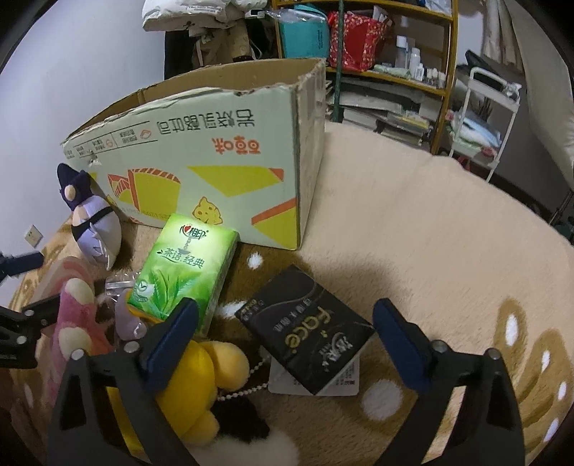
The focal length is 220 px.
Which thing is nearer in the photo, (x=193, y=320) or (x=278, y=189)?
(x=193, y=320)

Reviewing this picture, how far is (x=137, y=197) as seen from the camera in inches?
6.11

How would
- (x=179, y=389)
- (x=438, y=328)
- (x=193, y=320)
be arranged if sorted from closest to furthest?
(x=179, y=389), (x=193, y=320), (x=438, y=328)

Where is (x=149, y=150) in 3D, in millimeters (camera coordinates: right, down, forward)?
(-85, -55, 111)

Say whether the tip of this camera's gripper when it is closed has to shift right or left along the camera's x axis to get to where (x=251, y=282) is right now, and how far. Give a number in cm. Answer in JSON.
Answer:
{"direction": "left", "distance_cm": 2.5}

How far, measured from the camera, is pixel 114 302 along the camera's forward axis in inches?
5.51

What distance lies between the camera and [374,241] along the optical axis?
0.163m

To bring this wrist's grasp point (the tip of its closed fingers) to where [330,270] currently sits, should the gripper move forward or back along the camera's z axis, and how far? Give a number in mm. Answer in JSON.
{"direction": "forward", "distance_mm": 22}

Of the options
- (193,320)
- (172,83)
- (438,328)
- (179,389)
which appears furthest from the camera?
(172,83)

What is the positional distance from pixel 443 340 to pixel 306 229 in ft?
0.442

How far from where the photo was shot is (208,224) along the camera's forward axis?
14.8cm

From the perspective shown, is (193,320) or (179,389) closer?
(179,389)

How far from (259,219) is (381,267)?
0.093 meters

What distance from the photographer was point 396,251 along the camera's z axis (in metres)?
0.156

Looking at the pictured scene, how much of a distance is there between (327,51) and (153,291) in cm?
92.7

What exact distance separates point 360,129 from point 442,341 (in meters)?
0.312

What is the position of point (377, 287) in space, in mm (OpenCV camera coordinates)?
(63, 34, 140)

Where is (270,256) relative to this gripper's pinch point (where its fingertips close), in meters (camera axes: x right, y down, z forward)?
(-0.012, -0.023, 0.033)

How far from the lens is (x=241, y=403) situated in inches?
3.72

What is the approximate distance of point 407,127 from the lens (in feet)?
2.344

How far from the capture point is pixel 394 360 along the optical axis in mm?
74

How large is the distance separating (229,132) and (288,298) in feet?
0.295

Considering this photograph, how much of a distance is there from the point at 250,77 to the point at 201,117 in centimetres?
14.4

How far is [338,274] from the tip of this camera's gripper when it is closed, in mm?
41

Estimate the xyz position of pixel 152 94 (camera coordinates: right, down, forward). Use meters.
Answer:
(-0.178, -0.191, 0.209)

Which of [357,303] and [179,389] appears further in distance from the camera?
[357,303]

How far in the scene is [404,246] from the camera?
15.8 centimetres
